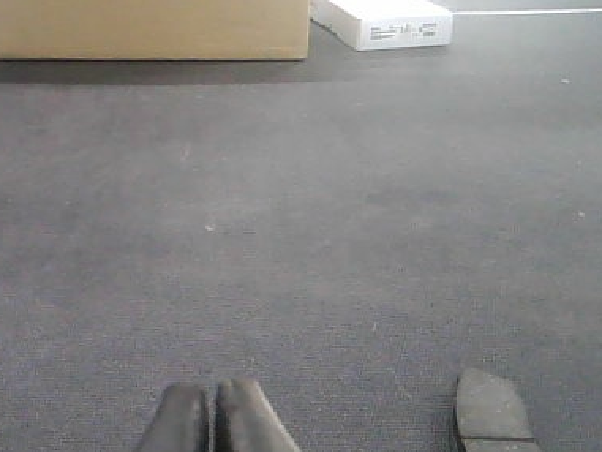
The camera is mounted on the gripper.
The camera sees the spot at pixel <67, 259> at a depth of 52.7 centimetres.
The distance between the camera and the spot at pixel <217, 51> comes out to 107.5 centimetres.
The camera is separated from the spot at pixel <49, 410> by 38.1 centimetres.
Of the two, the spot at pixel <413, 361> and the spot at pixel <203, 425>, the one nearest the camera is the spot at pixel <203, 425>.
The spot at pixel <541, 70> is at a depth of 104.2 centimetres.
Relative to the camera, the spot at pixel <519, 62> sits at a depth of 107.9 centimetres.
